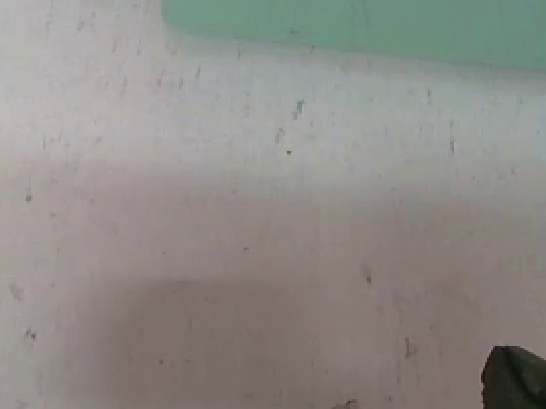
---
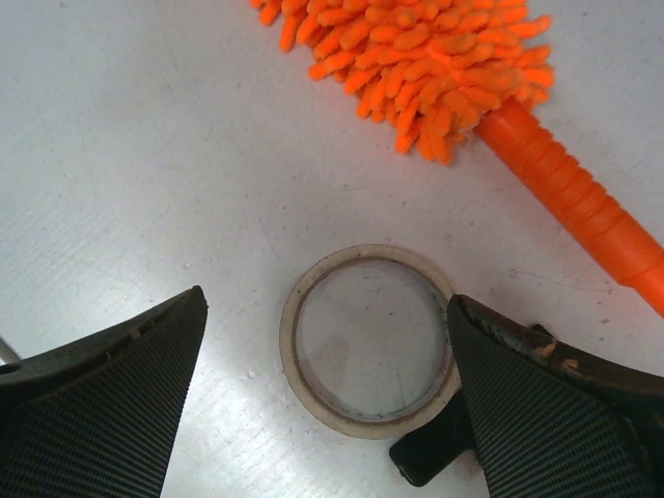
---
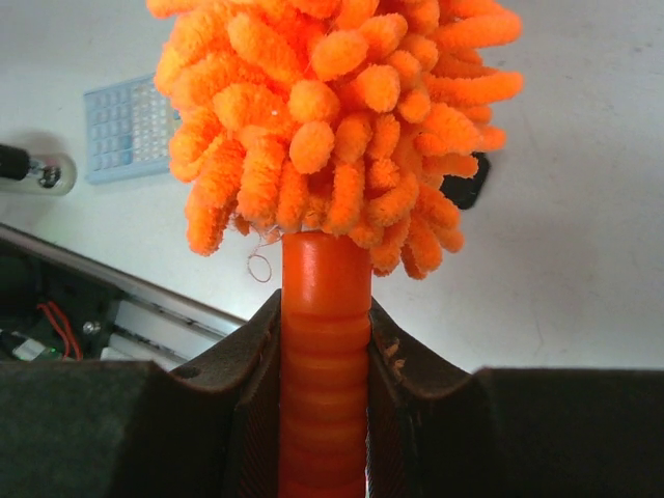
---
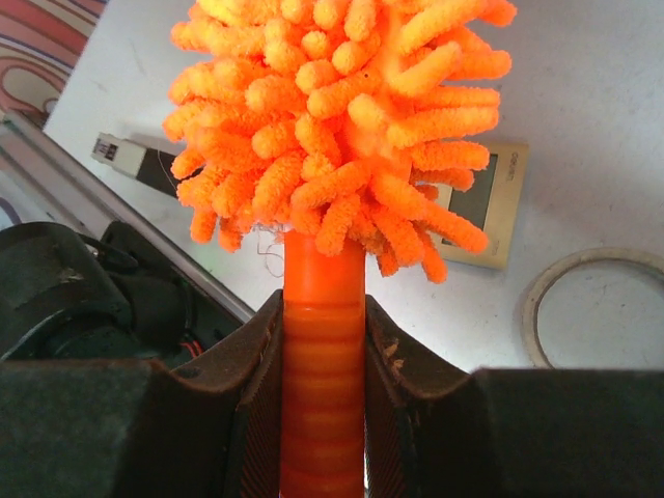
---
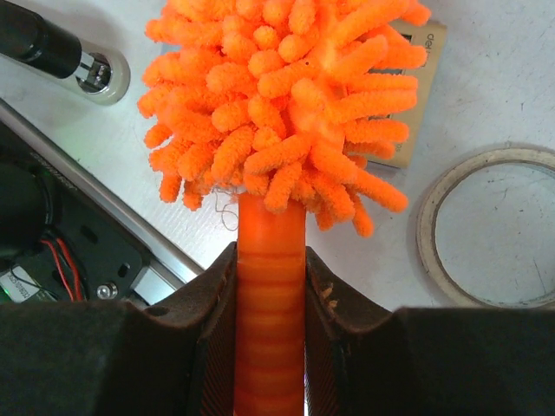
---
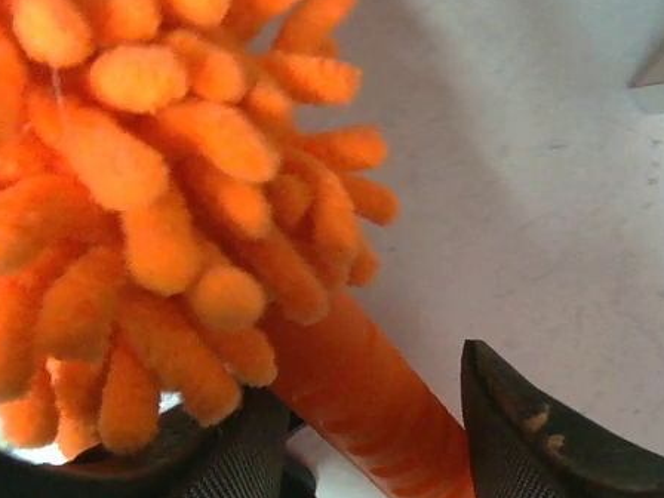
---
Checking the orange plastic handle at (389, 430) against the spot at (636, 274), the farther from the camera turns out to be the spot at (636, 274).
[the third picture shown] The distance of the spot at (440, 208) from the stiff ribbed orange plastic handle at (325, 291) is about 4 cm.
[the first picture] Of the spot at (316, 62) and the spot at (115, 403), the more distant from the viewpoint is the spot at (316, 62).
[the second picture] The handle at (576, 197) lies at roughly 19 cm from the camera.
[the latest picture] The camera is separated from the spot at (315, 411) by 12 cm.
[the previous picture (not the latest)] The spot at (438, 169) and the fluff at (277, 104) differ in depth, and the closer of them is the fluff at (277, 104).
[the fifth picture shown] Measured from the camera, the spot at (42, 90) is 25 cm away.
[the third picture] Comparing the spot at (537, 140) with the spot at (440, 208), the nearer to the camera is the spot at (440, 208).
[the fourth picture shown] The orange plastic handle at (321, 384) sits 11 cm from the camera.
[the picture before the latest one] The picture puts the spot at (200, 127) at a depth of 10 cm.
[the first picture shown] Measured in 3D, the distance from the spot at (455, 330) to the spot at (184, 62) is 10 cm.
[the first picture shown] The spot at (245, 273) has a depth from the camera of 20 cm.
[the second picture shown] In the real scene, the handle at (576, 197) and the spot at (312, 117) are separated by 13 cm, point to point.
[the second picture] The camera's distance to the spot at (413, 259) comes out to 20 cm.
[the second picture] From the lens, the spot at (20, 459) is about 6 cm away.
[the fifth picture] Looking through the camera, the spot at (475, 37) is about 19 cm away.
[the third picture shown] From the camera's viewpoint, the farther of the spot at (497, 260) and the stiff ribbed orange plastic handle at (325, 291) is the spot at (497, 260).
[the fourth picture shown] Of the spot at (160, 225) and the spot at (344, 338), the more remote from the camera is the spot at (160, 225).
